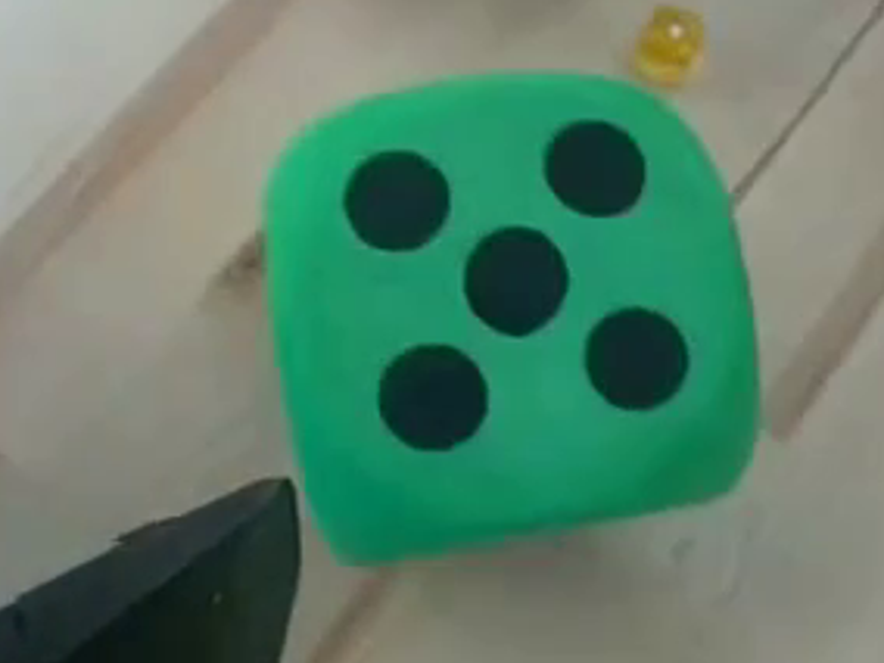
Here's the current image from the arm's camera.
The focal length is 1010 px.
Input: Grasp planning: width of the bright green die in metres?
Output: 0.08 m
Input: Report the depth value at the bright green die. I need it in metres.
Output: 0.16 m
